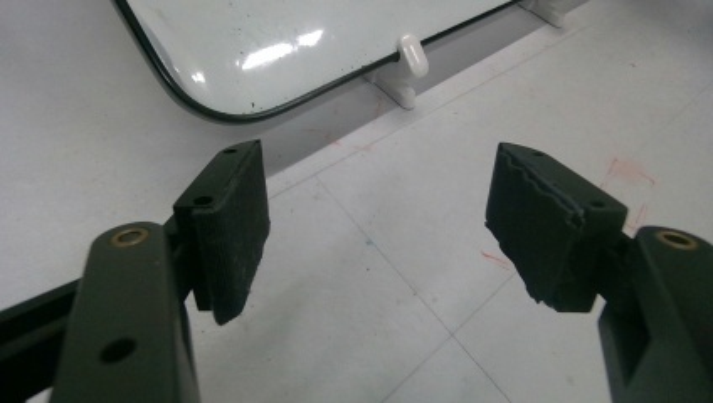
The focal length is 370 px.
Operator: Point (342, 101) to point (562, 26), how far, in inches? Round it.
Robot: Somewhere around 8 inches.
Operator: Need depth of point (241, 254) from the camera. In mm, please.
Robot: It's roughly 85 millimeters from the lens.
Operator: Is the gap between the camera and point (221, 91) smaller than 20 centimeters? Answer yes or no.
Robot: Yes
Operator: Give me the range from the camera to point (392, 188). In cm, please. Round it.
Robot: It's roughly 18 centimeters from the lens.
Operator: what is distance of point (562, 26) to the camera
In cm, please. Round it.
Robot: Its depth is about 28 centimeters.
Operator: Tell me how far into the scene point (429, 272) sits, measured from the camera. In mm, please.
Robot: It's 155 millimeters away.
